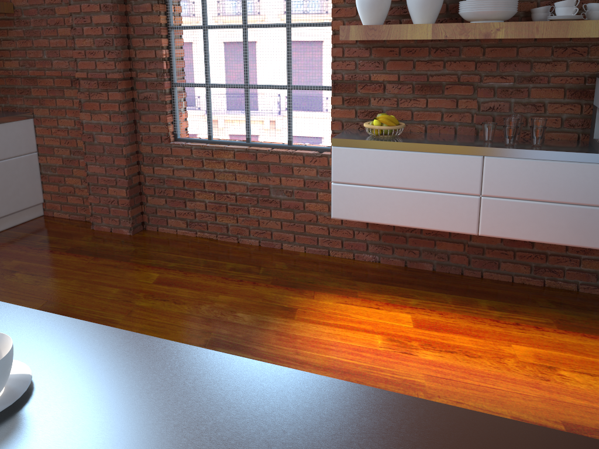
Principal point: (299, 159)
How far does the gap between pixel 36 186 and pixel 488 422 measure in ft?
14.0

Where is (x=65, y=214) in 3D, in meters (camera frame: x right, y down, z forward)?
(-1.93, 0.45, 4.23)

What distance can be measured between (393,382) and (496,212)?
1036 millimetres

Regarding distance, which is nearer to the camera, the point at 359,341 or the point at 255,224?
the point at 359,341

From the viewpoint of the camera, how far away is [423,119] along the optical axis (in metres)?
3.02

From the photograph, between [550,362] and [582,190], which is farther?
[582,190]

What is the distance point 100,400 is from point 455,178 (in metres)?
2.26

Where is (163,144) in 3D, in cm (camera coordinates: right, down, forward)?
(-99, -11, 374)

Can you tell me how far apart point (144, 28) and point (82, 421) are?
3.25 metres

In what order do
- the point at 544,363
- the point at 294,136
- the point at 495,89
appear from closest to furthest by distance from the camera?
the point at 544,363, the point at 495,89, the point at 294,136

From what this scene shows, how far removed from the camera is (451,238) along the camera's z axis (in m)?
3.13

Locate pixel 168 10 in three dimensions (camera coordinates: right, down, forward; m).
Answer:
(-0.91, -1.03, 3.57)

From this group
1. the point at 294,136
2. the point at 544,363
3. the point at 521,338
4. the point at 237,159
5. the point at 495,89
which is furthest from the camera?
the point at 294,136

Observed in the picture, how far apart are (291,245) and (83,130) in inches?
69.5

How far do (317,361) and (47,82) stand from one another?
3.05 m

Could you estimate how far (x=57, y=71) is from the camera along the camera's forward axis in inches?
155

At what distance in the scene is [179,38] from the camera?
3739mm

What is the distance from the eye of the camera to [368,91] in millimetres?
3105

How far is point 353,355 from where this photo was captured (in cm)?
235

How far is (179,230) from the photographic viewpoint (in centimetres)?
385

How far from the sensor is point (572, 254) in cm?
290

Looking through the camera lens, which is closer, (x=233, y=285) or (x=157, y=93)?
(x=233, y=285)

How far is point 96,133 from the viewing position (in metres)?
3.77
